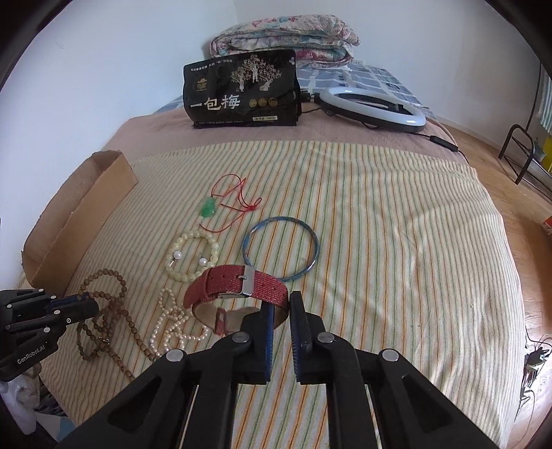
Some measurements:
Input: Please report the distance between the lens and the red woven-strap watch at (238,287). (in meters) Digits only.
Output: 0.100
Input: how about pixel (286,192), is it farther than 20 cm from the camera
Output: Yes.
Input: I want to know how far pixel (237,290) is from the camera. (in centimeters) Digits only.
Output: 9.9
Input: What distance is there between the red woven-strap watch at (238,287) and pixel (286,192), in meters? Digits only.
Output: 0.161
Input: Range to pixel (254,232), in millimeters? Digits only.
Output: 211
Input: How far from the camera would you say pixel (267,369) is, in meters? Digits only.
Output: 0.066
